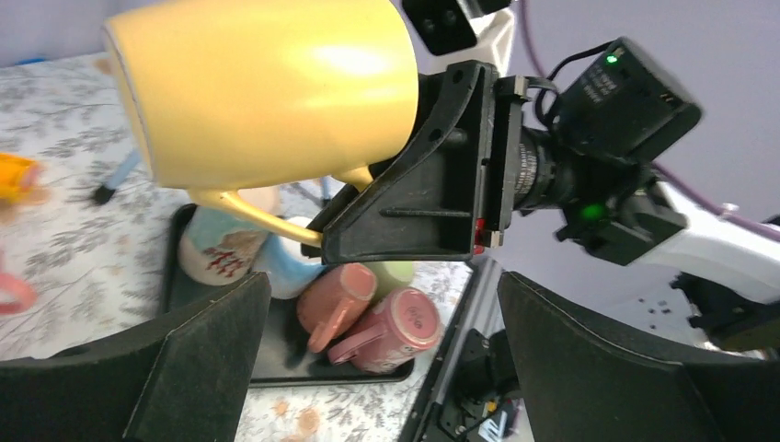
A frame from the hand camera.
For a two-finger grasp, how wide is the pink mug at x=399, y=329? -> 8.0 centimetres.
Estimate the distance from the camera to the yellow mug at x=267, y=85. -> 13.1 centimetres.
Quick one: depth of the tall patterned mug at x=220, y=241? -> 43.8 centimetres.
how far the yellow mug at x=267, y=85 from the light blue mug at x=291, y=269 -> 38.3 centimetres.
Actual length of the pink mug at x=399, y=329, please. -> 13.5 centimetres.
